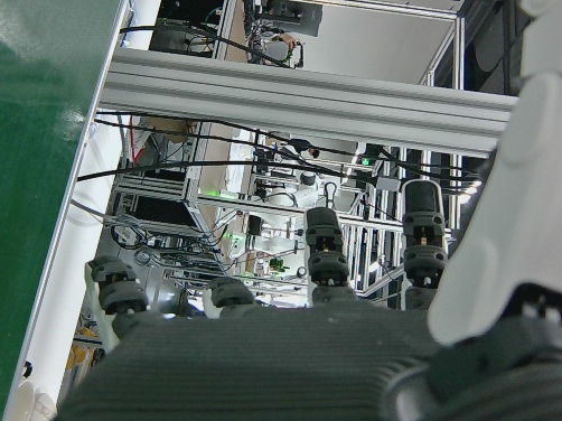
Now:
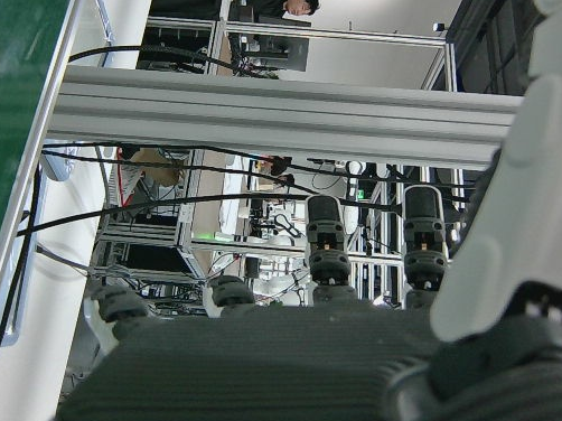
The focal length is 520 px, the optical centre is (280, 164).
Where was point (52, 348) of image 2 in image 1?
[71, 285]
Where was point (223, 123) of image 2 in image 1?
[233, 102]
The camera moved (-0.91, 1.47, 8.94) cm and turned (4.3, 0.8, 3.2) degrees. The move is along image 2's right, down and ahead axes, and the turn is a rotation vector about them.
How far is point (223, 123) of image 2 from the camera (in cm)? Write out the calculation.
Match in image 1: (233, 102)
Lens distortion: small
Without the rotation = (233, 102) rotated by (-4.3, -0.8, -3.2) degrees = (224, 144)
Disparity in y = 144 - 123 = 21 px
Pixels from centre = 144 - 164 = -20 px
Depth = (focal length * move down - pixels from centre * move ahead) / disparity = (520 * 1.47 - (-20) * 8.94) / 21 = (764.4 - (-178.8)) / 21 = 943.2 / 21 = 44.9 cm
